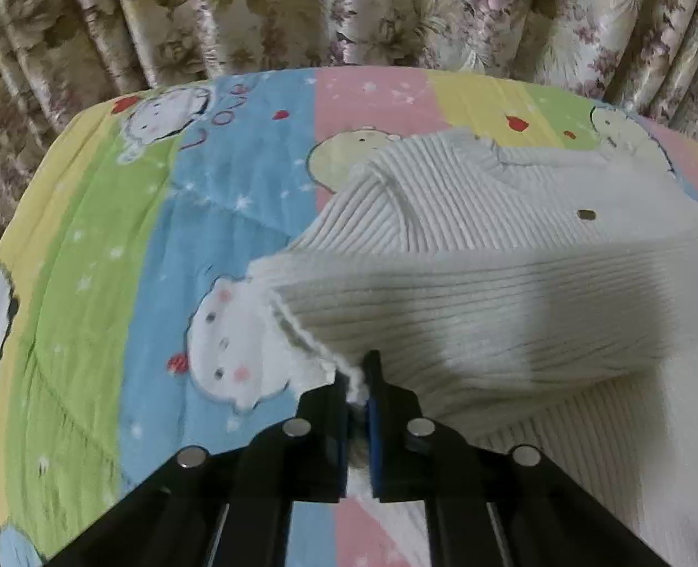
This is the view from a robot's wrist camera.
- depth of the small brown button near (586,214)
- About 8.3 inches from the camera.
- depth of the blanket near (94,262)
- About 7.5 inches from the camera.
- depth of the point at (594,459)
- About 4.8 inches from the camera.
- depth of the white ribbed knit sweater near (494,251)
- About 7.1 inches from the camera.
